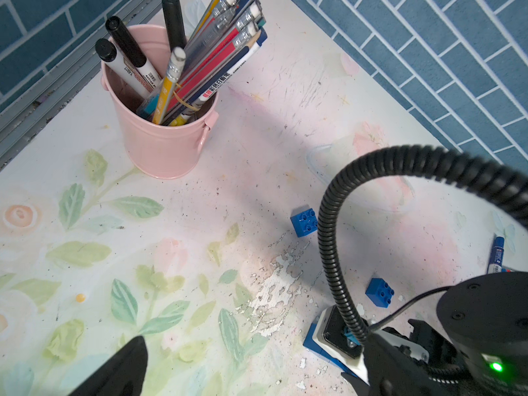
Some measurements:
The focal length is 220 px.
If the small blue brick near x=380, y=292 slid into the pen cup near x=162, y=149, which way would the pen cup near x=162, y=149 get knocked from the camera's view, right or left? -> left
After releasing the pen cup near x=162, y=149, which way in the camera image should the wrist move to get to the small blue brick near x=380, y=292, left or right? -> right
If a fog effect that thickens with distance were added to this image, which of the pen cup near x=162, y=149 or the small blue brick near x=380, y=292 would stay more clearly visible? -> the pen cup
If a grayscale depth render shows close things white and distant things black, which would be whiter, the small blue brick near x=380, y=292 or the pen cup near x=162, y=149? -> the pen cup
